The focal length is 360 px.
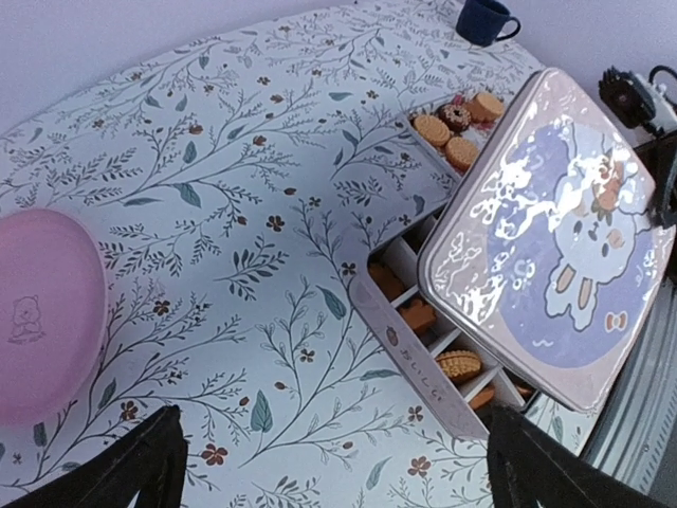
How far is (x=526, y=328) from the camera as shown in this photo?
18.7cm

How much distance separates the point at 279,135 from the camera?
1.243 feet

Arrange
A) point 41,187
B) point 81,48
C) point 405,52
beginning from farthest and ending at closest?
point 405,52 → point 81,48 → point 41,187

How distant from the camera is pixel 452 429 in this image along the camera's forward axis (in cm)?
26.2

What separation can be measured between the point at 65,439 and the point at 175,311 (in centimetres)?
15.0

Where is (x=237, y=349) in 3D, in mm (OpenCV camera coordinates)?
(-78, 80, 272)

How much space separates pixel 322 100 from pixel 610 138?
32.4 cm

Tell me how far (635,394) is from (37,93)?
0.839m

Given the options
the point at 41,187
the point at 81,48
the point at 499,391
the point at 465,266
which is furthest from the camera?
the point at 81,48

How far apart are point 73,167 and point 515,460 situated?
1.416ft

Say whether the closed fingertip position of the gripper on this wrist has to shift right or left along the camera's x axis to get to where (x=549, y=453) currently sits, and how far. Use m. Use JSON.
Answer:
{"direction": "right", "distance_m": 0.048}

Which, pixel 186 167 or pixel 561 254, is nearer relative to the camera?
pixel 561 254

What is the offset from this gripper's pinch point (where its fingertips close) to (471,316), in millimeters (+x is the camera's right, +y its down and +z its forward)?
(73, -15, 89)

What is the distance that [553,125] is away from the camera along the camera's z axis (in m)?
0.189

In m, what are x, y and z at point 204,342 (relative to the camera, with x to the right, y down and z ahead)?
(-0.104, 0.074, 0.269)

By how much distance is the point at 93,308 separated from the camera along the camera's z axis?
0.252m

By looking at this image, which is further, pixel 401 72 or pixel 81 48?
pixel 401 72

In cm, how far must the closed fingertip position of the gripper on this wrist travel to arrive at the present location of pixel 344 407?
18.8

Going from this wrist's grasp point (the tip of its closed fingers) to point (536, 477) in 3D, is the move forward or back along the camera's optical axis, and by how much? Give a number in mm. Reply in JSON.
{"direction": "back", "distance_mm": 31}

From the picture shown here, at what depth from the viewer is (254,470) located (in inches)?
9.12

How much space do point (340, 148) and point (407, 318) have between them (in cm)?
20.7

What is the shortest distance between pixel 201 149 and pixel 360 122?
187 millimetres

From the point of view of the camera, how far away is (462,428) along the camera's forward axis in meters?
0.247

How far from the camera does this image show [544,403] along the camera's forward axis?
0.295m

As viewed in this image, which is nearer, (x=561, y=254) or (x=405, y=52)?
(x=561, y=254)

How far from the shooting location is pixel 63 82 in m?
0.337

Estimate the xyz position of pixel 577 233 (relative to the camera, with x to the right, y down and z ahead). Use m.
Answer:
(0.153, -0.010, 0.194)
